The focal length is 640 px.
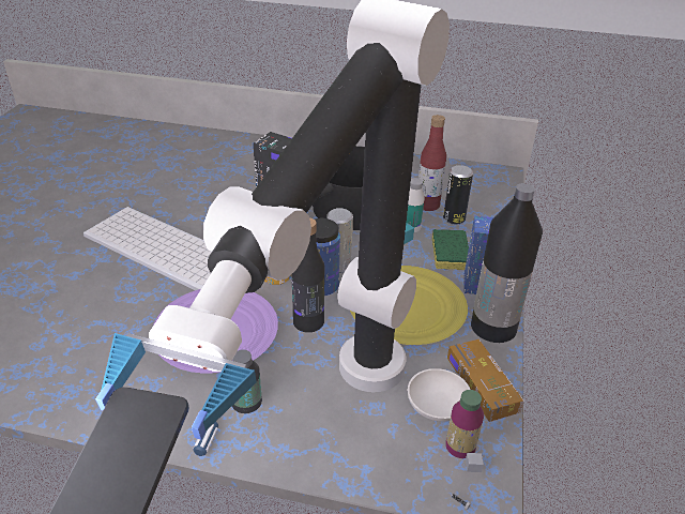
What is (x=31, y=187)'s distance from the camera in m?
1.590

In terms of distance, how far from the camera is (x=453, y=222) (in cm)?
149.3

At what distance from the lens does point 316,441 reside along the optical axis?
1.007 m

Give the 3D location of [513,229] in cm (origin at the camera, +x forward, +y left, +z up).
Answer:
(105.0, -28.2, 4.5)

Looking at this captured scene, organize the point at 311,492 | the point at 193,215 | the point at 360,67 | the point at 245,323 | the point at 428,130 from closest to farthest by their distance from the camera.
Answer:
the point at 360,67 → the point at 311,492 → the point at 245,323 → the point at 193,215 → the point at 428,130

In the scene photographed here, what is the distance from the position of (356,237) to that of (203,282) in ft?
1.205

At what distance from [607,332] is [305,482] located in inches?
66.80

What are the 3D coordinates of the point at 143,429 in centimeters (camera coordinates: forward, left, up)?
(58.2, 18.2, -15.8)

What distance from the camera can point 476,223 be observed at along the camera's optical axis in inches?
48.60

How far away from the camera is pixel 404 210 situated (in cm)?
90.8

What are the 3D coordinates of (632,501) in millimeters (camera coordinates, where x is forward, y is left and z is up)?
(1769, -806, -681)

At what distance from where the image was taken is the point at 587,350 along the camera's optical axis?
223.1 centimetres

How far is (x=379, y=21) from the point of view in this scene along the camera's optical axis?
750 mm

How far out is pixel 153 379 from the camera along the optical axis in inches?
43.39

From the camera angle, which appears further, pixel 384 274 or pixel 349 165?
pixel 349 165

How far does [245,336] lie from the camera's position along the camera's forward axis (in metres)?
1.184

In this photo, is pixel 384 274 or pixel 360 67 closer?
pixel 360 67

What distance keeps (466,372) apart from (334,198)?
526mm

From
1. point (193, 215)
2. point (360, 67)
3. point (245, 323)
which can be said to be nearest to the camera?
point (360, 67)

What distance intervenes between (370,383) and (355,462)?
5.54 inches

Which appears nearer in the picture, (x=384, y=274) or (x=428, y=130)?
(x=384, y=274)

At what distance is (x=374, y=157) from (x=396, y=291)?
8.76 inches

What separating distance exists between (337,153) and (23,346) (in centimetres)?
75.8
